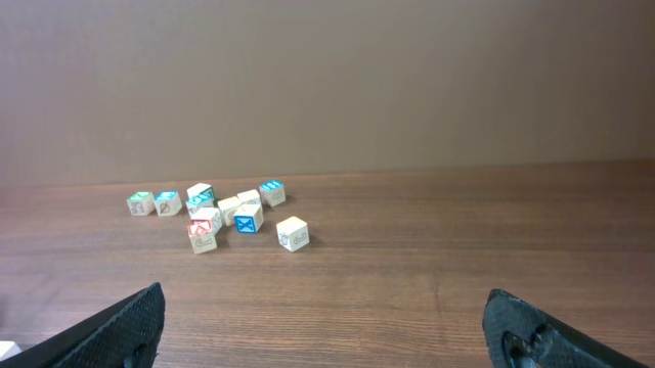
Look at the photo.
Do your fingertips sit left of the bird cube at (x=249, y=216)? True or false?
false
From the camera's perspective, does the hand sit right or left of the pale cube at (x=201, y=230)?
right
